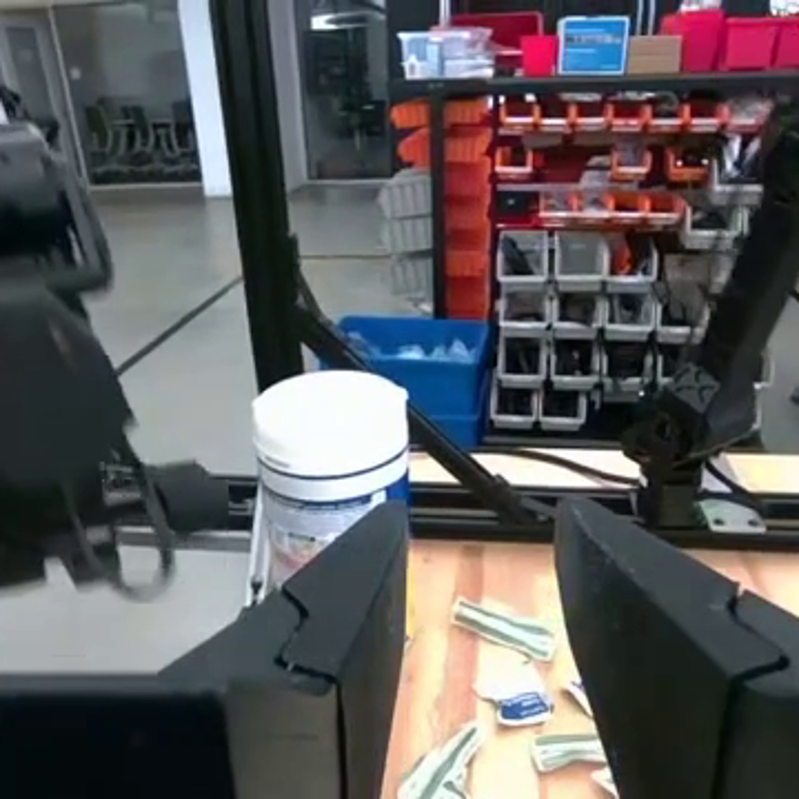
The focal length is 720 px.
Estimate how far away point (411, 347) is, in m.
2.565
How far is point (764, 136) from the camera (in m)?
0.488
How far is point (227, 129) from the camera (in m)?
0.557
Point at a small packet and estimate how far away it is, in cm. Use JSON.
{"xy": [511, 691], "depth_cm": 52.2}
